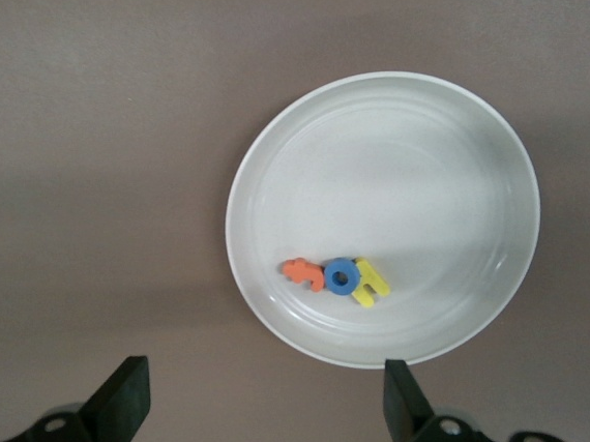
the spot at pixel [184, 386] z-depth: 31.8 centimeters
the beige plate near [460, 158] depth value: 25.4 centimeters
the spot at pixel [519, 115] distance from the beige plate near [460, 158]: 4.7 centimeters
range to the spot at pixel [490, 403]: 31.5 centimeters
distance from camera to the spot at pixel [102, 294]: 29.6 centimeters
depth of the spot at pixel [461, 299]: 27.9 centimeters
